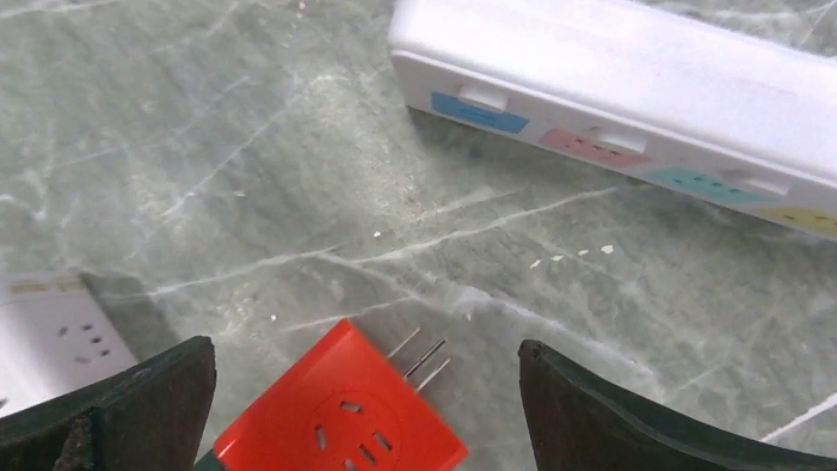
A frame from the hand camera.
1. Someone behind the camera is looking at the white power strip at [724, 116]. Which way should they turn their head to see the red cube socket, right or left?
left
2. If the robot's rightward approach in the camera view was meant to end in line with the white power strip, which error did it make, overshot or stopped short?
stopped short
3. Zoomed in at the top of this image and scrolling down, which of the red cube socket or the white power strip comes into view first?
the white power strip
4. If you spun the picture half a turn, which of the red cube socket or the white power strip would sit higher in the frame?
the red cube socket
